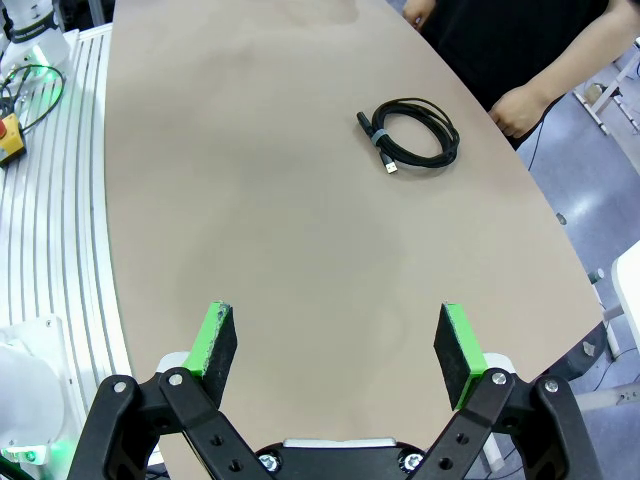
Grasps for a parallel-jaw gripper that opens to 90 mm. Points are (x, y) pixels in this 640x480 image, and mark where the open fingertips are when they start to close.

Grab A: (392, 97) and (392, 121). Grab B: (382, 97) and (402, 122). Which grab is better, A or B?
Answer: B

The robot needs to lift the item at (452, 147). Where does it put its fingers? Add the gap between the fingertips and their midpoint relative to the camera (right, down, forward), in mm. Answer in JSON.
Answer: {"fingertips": [[367, 112], [389, 124]], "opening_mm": 36, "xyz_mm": [82, -186, 493]}

